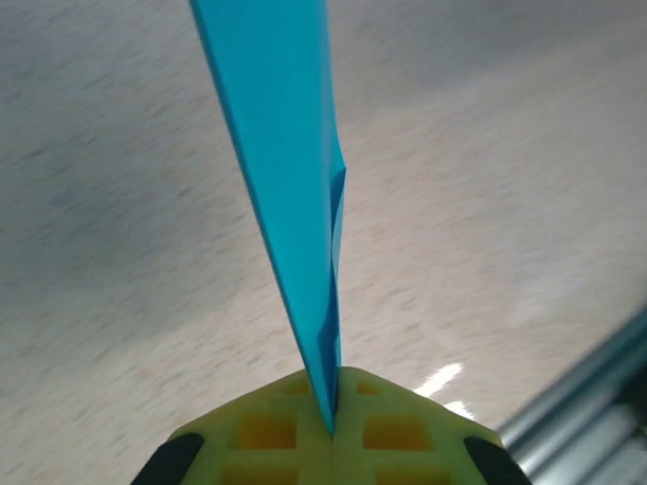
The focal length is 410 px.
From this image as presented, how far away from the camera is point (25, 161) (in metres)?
0.251

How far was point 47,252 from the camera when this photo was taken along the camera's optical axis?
246 mm

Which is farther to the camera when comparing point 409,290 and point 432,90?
point 432,90

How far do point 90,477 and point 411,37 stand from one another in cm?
38.4

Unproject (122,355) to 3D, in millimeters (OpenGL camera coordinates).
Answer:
(-121, -68, -248)

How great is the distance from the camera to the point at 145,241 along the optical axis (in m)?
0.262

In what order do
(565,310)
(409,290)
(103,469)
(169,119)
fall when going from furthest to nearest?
1. (565,310)
2. (409,290)
3. (169,119)
4. (103,469)

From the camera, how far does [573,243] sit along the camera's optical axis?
0.351 metres

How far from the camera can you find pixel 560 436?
317 millimetres

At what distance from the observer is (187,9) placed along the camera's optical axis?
29.5 centimetres

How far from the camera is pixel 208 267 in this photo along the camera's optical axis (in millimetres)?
269

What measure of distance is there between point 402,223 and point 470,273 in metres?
0.067

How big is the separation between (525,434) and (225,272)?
0.834 ft

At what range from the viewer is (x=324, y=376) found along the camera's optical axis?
0.236 ft

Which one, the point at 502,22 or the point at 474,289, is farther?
the point at 502,22

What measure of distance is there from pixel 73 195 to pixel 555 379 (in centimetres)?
37.3

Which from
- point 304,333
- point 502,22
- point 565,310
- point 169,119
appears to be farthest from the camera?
point 502,22

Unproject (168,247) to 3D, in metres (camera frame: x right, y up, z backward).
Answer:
(-0.099, -0.003, -0.265)

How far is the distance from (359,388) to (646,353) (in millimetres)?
391

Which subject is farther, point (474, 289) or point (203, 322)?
point (474, 289)

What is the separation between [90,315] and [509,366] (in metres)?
0.296

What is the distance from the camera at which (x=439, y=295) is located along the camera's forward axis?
0.310m

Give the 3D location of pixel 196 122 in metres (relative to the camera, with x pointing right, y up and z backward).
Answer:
(-0.087, 0.083, -0.283)
